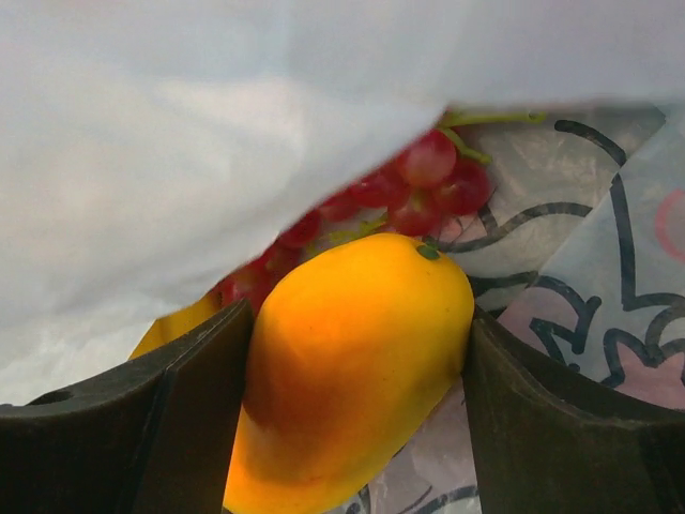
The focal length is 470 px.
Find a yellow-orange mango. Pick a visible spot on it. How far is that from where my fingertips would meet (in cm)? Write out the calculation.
Where the fingertips would meet: at (356, 313), depth ~ 14.9 cm
Yellow-orange mango: at (358, 347), depth ~ 11.9 cm
Forward = object depth - fingertip depth = 11.9 - 14.9 = -3.0 cm
Right of the fingertips ~ 0.2 cm
Down from the fingertips ~ 0.5 cm
Distance = sqrt(forward**2 + right**2 + down**2) = sqrt((-3.0)**2 + 0.2**2 + 0.5**2) = 3.0 cm
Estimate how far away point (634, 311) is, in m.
0.14
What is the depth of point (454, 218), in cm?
16.4
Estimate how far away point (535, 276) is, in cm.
15.0
